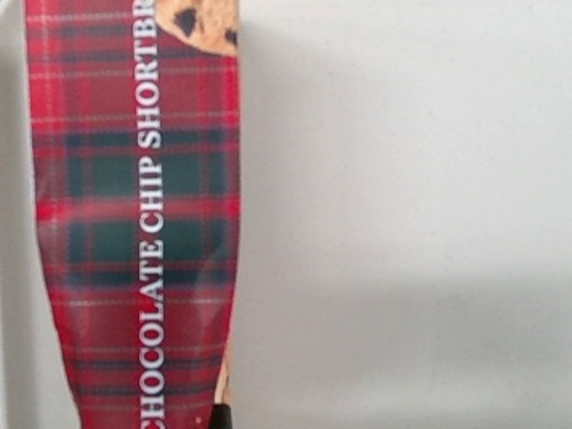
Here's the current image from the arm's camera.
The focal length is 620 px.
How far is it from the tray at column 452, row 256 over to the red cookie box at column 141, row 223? around 5.6 inches
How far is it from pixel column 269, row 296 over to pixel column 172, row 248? around 4.2 inches
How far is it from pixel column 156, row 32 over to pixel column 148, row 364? around 2.3 inches
